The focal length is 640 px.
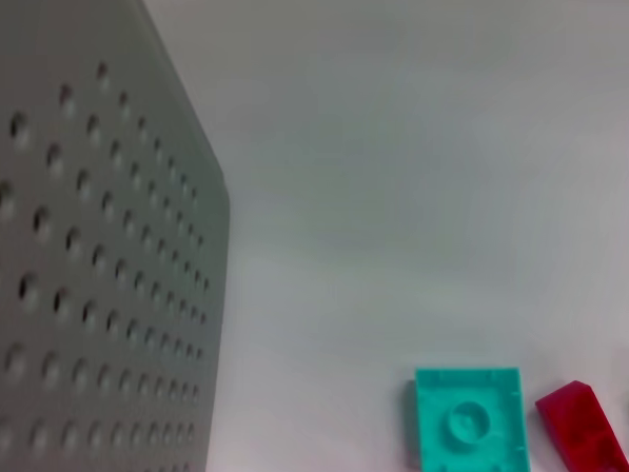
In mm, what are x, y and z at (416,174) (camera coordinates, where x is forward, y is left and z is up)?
(227, -36, 22)

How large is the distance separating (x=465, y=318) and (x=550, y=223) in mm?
44

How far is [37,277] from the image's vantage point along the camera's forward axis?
3.76 inches

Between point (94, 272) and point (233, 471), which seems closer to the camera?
point (94, 272)

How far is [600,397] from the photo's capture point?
203 mm

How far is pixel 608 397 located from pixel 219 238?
5.19 inches

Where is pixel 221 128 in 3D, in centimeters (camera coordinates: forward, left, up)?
(23.7, 3.4, 4.0)

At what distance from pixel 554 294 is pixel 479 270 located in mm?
25

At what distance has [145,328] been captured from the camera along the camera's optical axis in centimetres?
14.0

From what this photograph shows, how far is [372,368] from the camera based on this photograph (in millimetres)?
210

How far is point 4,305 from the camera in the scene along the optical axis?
87 mm

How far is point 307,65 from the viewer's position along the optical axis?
24.2cm

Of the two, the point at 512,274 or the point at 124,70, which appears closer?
the point at 124,70

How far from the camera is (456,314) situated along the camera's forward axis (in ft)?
0.698

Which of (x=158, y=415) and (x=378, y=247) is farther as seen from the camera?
(x=378, y=247)

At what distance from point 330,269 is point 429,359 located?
44 millimetres

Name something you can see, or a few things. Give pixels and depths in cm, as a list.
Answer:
- teal block [472,421]: 19.8 cm
- bin wall [86,252]: 11.1 cm

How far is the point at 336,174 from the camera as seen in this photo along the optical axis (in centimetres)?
22.9
